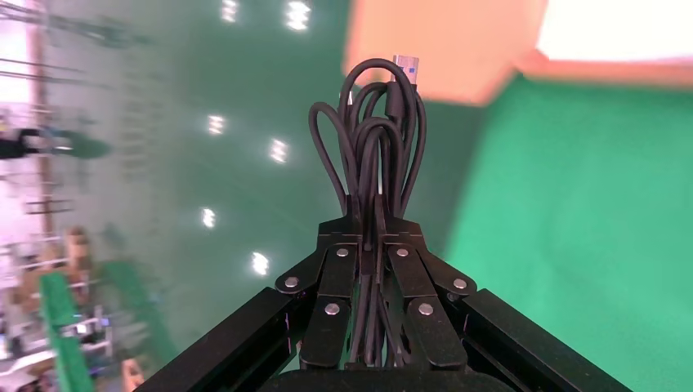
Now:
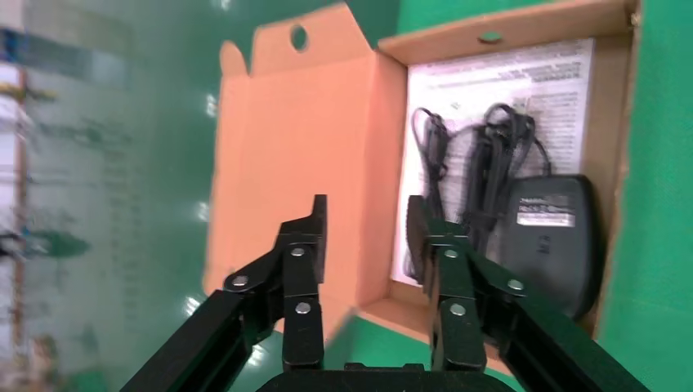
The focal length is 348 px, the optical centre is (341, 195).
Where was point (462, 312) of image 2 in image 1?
on the gripper
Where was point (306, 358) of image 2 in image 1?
on the gripper
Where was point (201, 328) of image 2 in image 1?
on the gripper
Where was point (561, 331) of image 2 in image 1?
on the gripper
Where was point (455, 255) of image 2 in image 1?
on the gripper
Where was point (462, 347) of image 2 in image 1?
on the gripper
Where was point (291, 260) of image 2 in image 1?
on the gripper
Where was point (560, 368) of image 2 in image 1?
on the gripper
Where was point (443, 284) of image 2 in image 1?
on the gripper
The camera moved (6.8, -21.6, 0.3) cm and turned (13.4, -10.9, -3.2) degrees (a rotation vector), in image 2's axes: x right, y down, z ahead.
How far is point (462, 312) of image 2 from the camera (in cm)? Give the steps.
In image 1: it moves with the camera, so can't triangulate
Depth by eye ≈ 9.1 cm
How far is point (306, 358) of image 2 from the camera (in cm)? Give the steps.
In image 1: it moves with the camera, so can't triangulate
Depth by eye ≈ 7.7 cm
